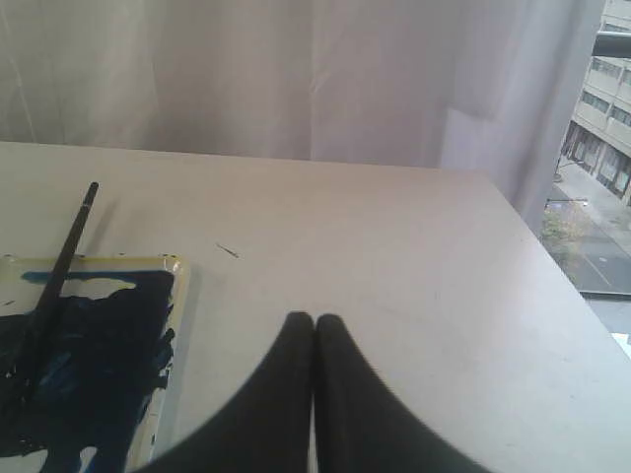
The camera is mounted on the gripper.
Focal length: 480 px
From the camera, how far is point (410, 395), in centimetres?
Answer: ~35.8 cm.
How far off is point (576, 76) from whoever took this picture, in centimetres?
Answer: ~73.0 cm.
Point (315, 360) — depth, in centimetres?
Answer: ~9.8 cm.
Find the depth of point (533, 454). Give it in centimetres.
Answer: ~32.2 cm.
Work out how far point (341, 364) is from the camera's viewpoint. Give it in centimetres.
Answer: ~8.5 cm.
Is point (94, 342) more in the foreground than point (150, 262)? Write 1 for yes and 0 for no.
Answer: 1
